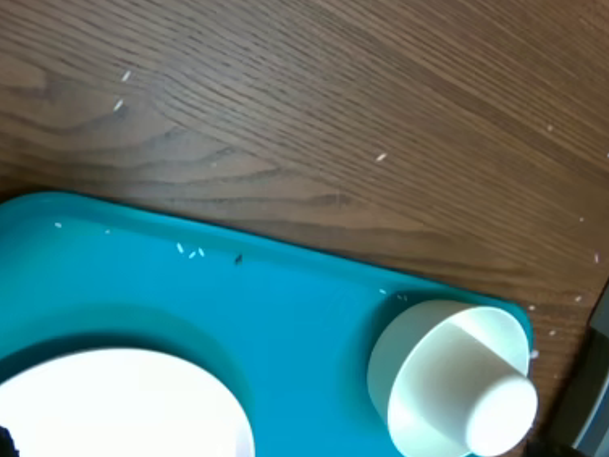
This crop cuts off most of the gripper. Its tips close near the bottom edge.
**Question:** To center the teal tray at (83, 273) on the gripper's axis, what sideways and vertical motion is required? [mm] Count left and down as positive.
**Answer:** 99, 52

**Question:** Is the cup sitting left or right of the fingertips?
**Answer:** right

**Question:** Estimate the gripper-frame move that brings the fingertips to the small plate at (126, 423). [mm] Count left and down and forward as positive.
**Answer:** 84, 144, 165

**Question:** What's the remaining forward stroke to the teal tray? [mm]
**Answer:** 178

